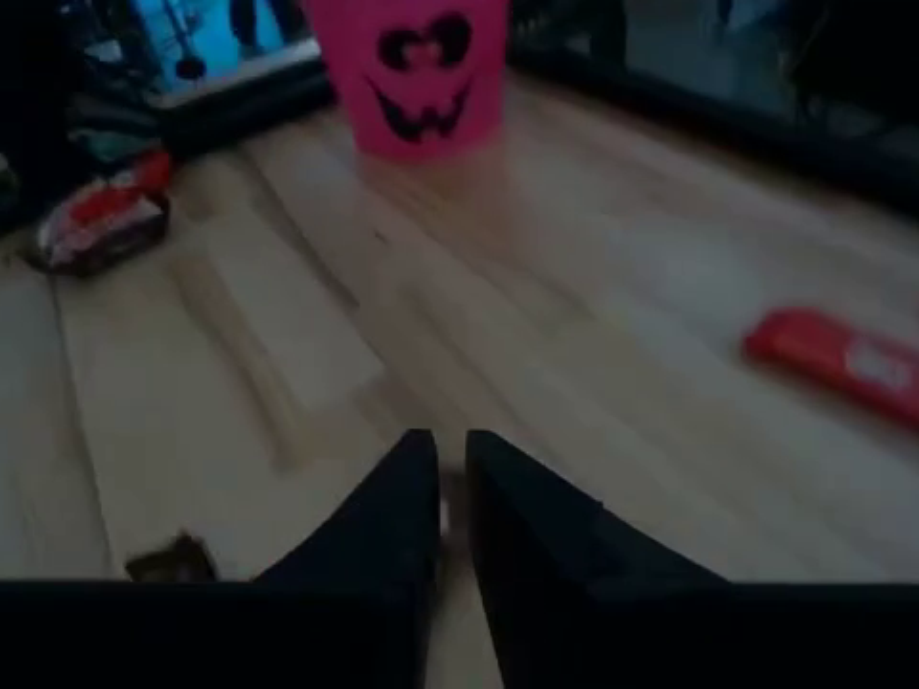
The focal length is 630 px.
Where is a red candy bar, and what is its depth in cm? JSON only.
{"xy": [870, 366], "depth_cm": 23.1}
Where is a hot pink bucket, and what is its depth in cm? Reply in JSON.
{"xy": [414, 50], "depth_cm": 37.3}
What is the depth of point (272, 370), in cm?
30.1
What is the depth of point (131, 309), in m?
0.360
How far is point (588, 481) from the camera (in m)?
0.228
